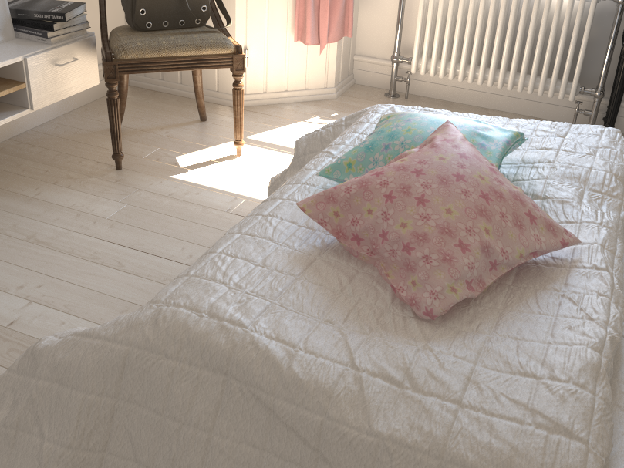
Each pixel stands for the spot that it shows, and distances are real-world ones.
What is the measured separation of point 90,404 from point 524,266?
75cm

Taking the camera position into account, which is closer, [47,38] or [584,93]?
[47,38]

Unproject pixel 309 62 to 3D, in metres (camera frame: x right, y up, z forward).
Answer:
(-0.01, 0.84, 3.27)

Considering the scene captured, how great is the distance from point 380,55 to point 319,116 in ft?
1.95

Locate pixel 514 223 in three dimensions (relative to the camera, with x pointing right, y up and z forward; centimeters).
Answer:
(34, 2, 115)

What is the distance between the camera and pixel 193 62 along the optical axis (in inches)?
98.3

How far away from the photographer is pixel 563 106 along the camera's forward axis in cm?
325

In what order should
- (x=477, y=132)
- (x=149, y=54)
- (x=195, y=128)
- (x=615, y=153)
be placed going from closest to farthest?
1. (x=477, y=132)
2. (x=615, y=153)
3. (x=149, y=54)
4. (x=195, y=128)

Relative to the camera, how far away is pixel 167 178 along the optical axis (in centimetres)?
255

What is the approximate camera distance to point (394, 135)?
4.65 ft

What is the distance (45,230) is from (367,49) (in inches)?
78.3

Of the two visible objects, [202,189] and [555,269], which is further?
[202,189]

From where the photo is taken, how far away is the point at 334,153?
161 cm

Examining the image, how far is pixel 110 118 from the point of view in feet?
8.14

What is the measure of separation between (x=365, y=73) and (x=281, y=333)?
2.76 metres

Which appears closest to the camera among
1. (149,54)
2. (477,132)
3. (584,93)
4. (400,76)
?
(477,132)

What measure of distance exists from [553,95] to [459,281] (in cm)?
232

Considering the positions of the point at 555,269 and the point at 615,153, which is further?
the point at 615,153

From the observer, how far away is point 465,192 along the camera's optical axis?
3.75ft

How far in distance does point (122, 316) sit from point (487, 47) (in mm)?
2512

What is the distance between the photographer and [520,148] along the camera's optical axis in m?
1.64

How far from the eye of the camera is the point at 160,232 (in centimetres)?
222

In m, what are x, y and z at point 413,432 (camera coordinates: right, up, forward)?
(0.13, -0.25, 0.89)
